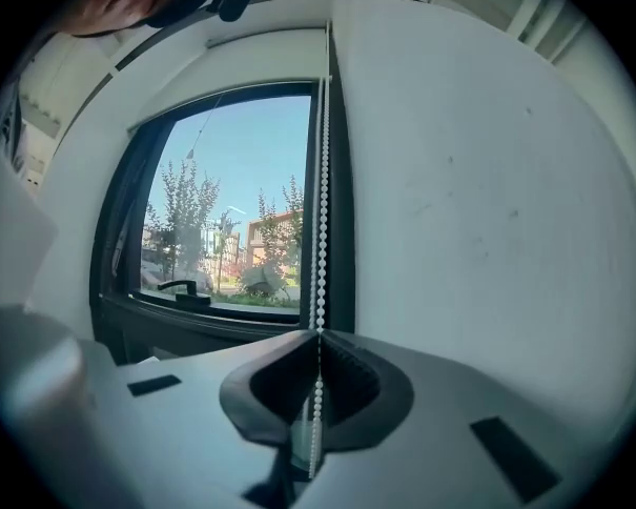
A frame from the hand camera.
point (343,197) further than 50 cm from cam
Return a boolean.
false

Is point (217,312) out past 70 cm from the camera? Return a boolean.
false

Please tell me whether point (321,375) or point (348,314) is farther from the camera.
That's point (348,314).

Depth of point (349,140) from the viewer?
Maybe 24.0 cm.

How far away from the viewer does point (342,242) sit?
21.8 cm.

